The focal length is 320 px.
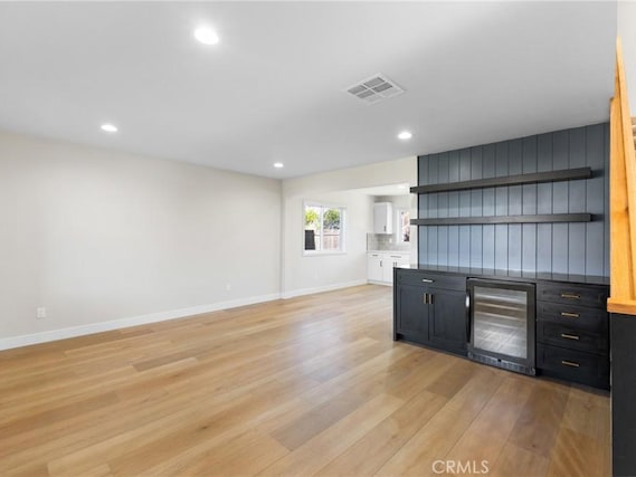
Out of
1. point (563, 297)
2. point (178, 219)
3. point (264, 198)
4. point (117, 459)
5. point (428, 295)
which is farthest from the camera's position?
point (264, 198)

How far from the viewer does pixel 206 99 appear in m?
2.79

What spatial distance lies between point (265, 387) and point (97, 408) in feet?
4.12

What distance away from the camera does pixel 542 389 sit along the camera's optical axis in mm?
2756

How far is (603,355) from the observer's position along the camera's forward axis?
2658 mm

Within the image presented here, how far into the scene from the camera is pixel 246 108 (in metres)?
2.97

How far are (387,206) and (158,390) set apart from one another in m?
6.96

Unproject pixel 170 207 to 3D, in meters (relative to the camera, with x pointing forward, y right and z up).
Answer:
(4.98, -2.28, 0.48)

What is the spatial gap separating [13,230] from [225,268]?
2778mm

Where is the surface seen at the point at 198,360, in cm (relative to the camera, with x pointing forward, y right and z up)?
(336, -125, -127)

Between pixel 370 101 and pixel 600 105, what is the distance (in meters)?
2.03

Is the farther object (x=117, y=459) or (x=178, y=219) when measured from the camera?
(x=178, y=219)

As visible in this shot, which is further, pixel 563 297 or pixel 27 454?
pixel 563 297

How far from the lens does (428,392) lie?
2673 millimetres

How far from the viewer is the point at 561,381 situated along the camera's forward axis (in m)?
2.89

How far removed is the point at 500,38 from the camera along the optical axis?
1.86 metres

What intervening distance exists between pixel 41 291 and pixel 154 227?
4.95 feet

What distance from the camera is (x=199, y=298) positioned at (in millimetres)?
5346

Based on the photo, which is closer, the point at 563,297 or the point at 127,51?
the point at 127,51

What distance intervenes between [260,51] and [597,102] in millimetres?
2832

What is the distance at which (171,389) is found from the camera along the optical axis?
108 inches

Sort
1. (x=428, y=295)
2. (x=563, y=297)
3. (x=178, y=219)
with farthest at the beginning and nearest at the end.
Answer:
1. (x=178, y=219)
2. (x=428, y=295)
3. (x=563, y=297)

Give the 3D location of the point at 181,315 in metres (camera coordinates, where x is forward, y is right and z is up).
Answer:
(5.10, -2.16, -1.22)
